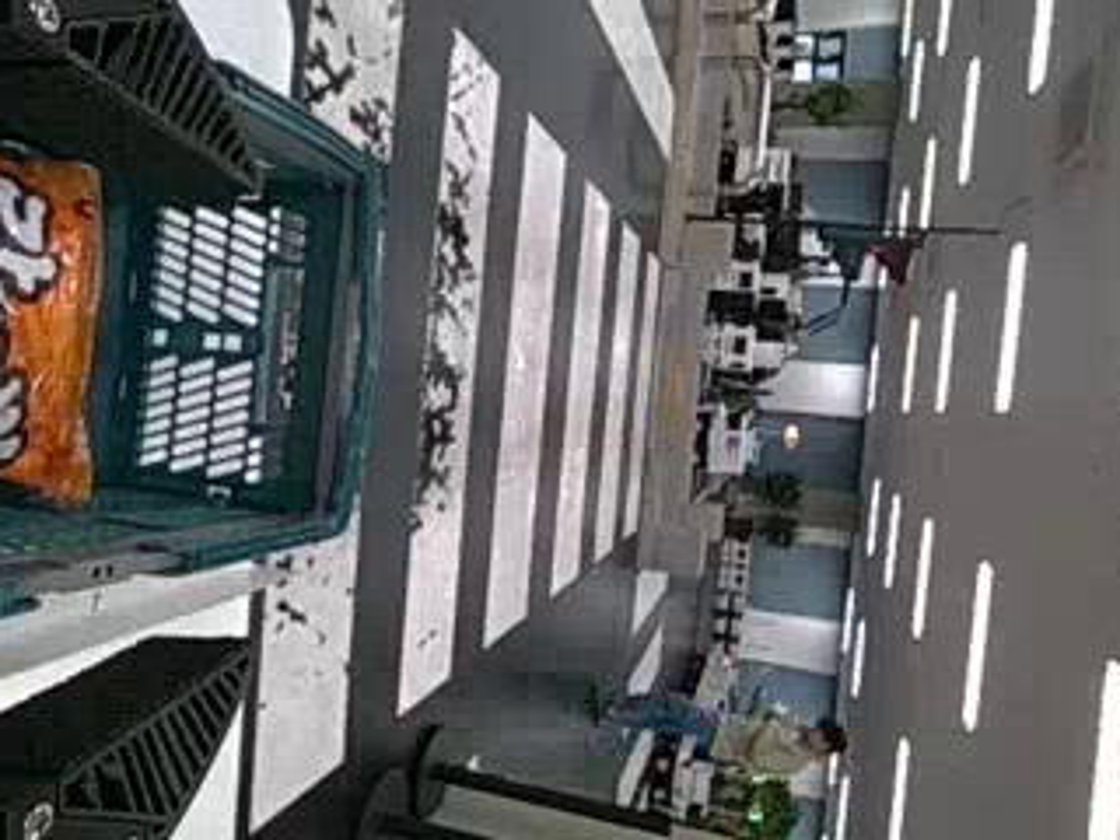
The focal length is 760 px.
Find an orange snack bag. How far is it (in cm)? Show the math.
Position in the image: (5, 246)
Endpoints: (1, 155), (1, 477)
Apparent span = 477 - 155 = 322 px
Actual span ≈ 13.7 cm
Distance = focal length * actual span / apparent span = 760 * 13.7 / 322 = 32.3 cm
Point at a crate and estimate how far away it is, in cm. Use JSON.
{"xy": [236, 351], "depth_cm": 43.1}
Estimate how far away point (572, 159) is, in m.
3.751
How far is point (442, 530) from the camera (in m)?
2.709
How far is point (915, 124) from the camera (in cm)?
1141.0
